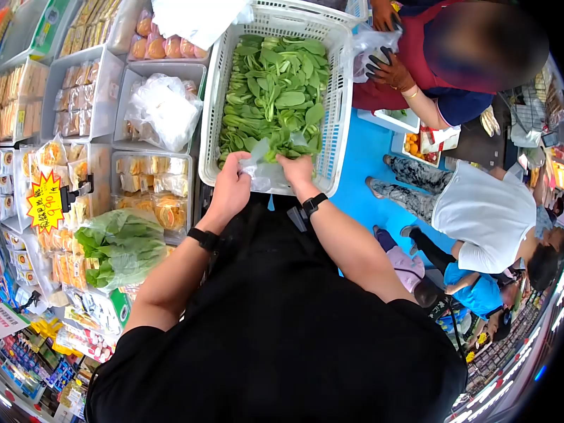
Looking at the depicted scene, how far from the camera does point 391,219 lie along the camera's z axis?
1.807 meters

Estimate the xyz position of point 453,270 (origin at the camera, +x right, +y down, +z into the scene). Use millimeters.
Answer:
(1350, 461, 1244)

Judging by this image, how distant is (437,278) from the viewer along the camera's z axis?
1377mm

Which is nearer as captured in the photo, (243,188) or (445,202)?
(243,188)

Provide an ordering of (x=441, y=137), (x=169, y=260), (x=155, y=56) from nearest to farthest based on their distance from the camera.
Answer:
(x=169, y=260)
(x=155, y=56)
(x=441, y=137)

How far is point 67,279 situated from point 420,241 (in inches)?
103.45

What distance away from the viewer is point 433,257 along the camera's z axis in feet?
5.607

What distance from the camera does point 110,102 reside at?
45.3 cm

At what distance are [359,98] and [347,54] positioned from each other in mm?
379

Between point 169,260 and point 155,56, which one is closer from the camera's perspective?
point 169,260

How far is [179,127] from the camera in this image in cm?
54.7

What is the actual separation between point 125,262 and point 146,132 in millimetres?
426

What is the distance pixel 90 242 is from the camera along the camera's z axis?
15.61 inches

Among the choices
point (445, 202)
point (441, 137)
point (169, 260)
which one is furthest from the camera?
point (441, 137)

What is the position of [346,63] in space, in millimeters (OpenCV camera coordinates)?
(218, -454, 539)

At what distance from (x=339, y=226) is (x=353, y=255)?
0.237ft

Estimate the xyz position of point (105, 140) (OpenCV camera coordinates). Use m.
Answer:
(-0.574, -0.235, 0.508)

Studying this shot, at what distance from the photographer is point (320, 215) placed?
0.498 meters

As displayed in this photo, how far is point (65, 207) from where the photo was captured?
0.313 metres

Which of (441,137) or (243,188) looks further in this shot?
(441,137)

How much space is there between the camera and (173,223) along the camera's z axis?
0.653 meters

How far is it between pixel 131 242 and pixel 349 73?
2.703 ft

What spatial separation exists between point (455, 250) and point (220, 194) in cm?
106.2
